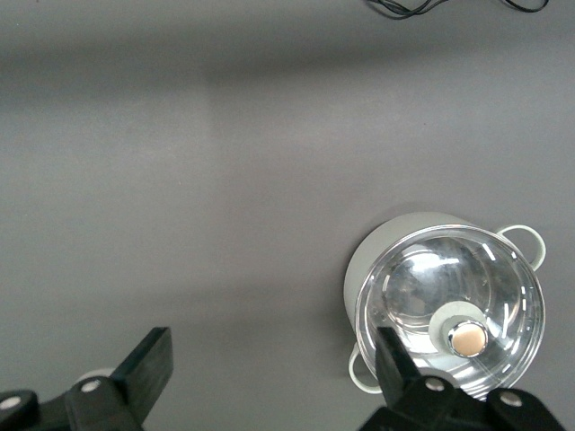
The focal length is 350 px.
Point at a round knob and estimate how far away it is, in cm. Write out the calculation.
Position in the image: (468, 336)
Opposite edges: (447, 338), (487, 338)
Size in pixels = 487 − 447 = 40 px
Physical size ≈ 4.3 cm
Depth = focal length × physical size / size in pixels = 350 × 4.3 / 40 = 37.6 cm
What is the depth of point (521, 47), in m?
0.529
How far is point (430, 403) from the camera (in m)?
0.096
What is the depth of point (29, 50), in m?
0.560
